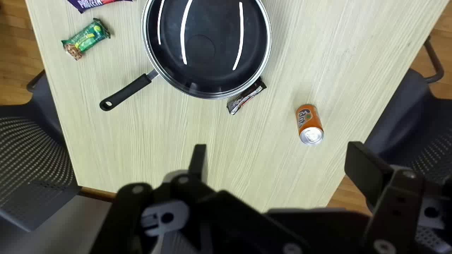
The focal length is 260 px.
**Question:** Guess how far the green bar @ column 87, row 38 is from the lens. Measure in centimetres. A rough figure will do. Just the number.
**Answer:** 62

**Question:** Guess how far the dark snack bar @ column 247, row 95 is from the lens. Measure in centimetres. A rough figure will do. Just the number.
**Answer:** 66

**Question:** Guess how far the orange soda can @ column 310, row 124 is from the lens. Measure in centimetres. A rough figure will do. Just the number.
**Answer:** 60

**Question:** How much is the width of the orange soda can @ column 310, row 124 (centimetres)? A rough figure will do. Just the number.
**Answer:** 5

